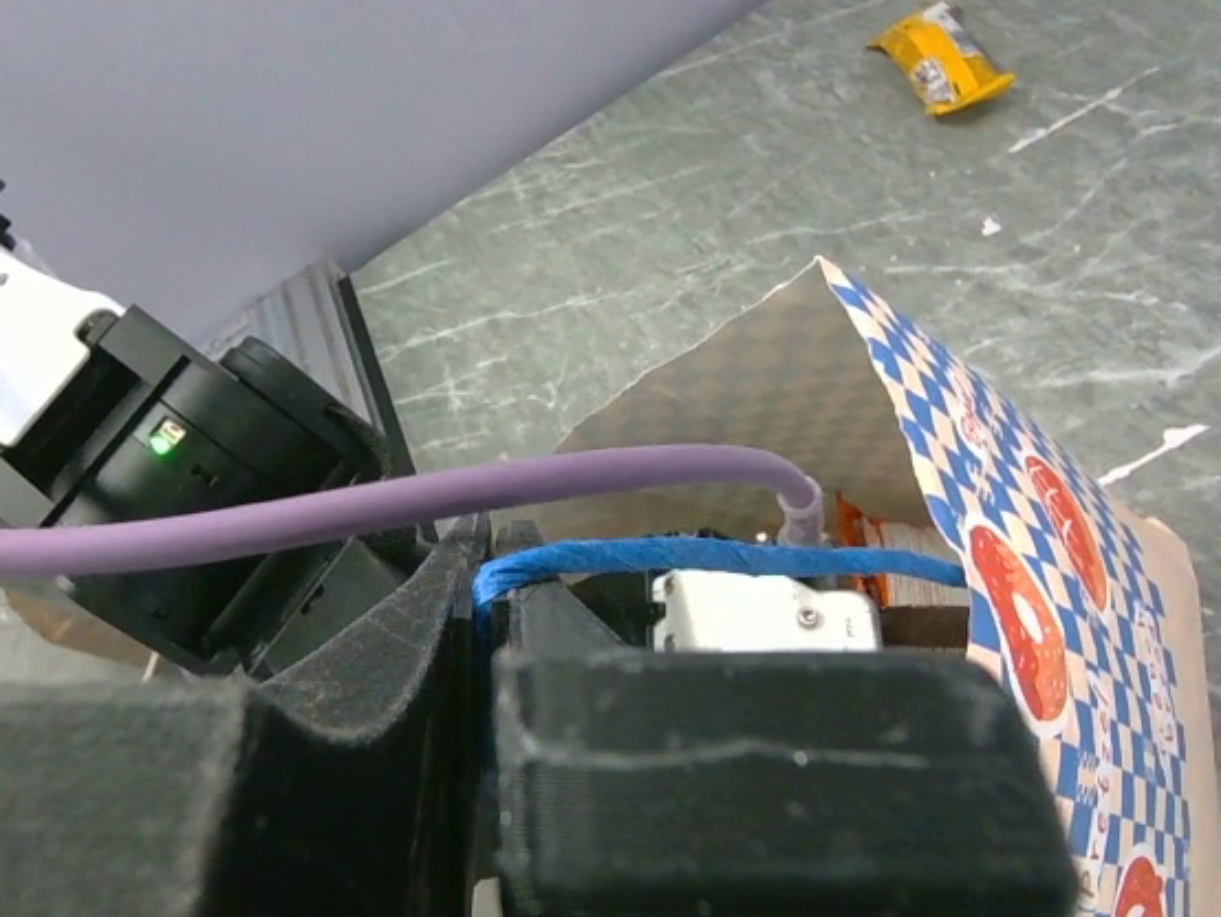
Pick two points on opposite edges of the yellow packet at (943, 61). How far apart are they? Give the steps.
Real size ≈ 5.3 cm
Edge pixels: (914, 87), (971, 38)
Size in the image = √((971 - 914)² + (87 - 38)²) = 75 px
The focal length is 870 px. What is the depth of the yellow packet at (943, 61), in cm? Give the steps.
Depth = focal length × real size / size in the image = 870 × 5.3 / 75 = 61.5 cm
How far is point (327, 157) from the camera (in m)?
0.764
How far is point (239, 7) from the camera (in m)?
0.647
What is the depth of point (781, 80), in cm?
70.7
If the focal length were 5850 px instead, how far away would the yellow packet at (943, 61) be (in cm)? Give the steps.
Depth = focal length × real size / size in the image = 5850 × 5.3 / 75 = 413.4 cm
